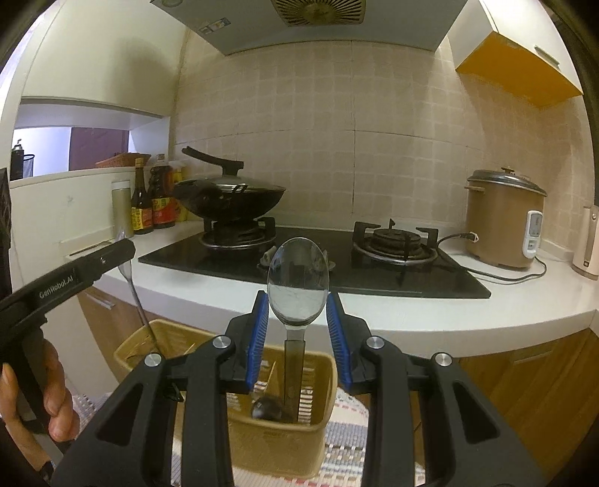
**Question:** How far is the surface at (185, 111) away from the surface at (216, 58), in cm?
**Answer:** It's about 28.8 centimetres.

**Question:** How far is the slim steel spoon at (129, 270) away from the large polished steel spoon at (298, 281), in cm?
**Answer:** It's about 17.0 centimetres.

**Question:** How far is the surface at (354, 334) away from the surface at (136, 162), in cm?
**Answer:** It's about 87.2 centimetres.

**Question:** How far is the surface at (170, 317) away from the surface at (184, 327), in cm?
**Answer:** It's about 17.2 centimetres.

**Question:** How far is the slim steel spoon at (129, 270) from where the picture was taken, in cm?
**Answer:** It's about 17.6 centimetres away.

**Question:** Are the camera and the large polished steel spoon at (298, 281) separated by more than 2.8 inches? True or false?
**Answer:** true

